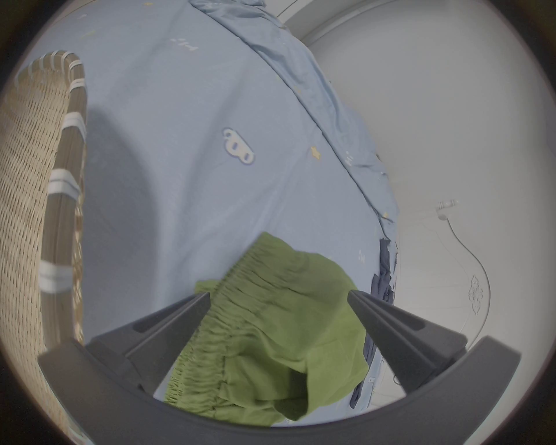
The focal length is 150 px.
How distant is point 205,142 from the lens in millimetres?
137

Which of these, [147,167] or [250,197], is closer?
[147,167]

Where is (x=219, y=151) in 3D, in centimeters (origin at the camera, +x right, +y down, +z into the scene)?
(-6.5, -7.9, 14.9)

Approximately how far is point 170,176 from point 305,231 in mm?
188

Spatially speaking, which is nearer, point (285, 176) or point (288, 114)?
point (285, 176)

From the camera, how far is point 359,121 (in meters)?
0.500

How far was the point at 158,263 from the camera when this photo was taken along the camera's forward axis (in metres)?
0.096

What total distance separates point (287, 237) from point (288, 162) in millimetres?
118

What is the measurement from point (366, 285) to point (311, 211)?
34.0 centimetres

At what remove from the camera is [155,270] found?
0.306ft

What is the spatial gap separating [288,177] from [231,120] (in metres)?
0.114

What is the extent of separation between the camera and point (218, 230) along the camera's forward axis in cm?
13.7

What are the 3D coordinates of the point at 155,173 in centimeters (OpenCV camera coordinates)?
(-10.4, -4.2, 10.2)

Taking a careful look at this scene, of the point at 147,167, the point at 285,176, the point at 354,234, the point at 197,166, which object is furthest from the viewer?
the point at 354,234

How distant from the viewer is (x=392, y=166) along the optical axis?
4.086ft

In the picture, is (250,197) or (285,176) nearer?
(250,197)

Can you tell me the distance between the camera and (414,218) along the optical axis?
3.029ft

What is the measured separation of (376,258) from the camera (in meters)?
0.515

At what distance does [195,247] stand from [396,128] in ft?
5.346

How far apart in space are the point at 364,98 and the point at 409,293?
1487mm

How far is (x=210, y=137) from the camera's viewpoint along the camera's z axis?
0.467 feet

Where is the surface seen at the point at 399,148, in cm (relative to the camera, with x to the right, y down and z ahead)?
(114.7, -69.8, 107.1)

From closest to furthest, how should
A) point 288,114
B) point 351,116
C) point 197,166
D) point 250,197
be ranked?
point 197,166
point 250,197
point 288,114
point 351,116
